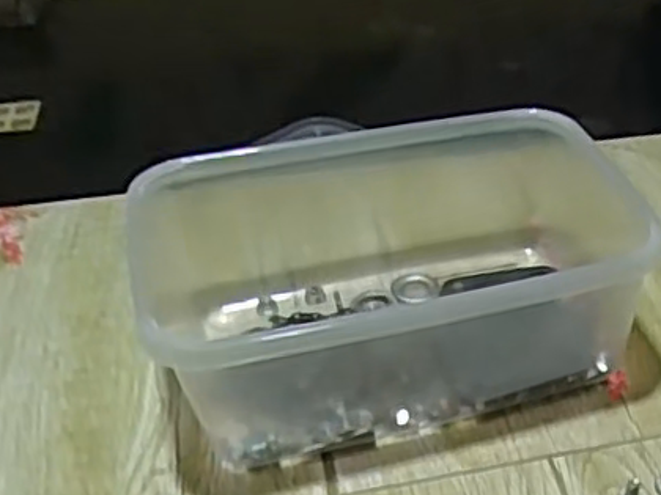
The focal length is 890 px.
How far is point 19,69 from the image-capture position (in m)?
1.183

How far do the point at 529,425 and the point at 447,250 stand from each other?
0.153m

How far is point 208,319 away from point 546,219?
0.215 metres

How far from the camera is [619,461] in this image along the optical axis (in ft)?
1.338

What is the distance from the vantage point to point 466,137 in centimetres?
52.5

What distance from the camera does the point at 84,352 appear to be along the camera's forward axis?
0.525m

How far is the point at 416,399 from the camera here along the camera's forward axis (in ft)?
1.464

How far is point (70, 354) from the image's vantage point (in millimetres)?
525

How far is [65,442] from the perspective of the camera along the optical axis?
470 millimetres

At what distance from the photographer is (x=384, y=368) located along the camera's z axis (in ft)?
1.516

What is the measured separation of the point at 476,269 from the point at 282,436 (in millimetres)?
169

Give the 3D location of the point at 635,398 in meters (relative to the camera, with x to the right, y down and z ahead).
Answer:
(0.158, 0.078, 0.438)

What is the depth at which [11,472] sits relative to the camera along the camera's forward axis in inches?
18.05

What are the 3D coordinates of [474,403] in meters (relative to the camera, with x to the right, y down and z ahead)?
(0.074, 0.079, 0.444)

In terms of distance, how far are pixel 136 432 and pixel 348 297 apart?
134mm

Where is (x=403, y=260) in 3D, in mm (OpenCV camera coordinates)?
(47, 8, 555)
